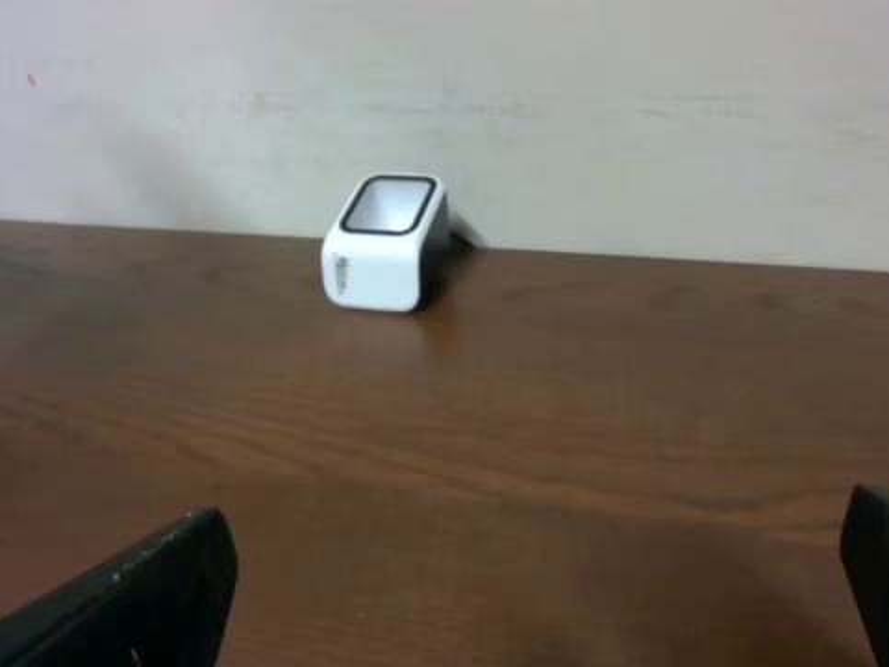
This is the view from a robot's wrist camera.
The lateral move that lines the hand up with the scanner is 11.9 cm left.
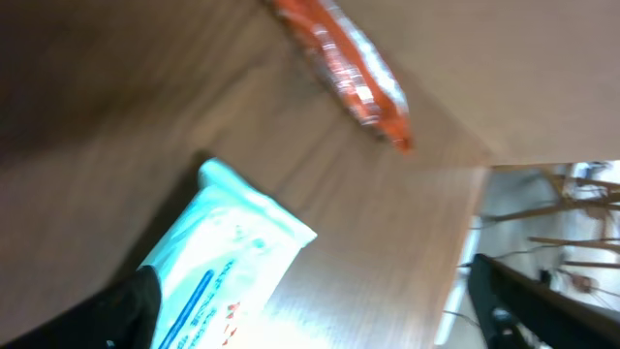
The lateral move that lines the hand up with the blurred red-orange wrapper is 2.6 cm right.
